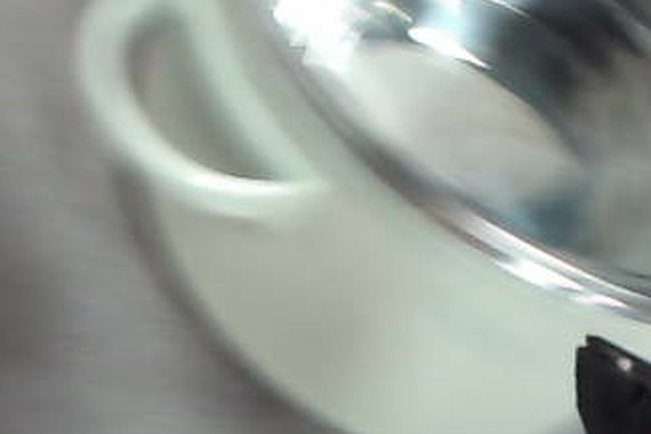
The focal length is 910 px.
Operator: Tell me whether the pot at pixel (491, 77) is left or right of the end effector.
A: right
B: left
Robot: A
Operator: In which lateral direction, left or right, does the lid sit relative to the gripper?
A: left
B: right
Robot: B
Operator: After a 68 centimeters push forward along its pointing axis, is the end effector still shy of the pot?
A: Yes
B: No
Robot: B
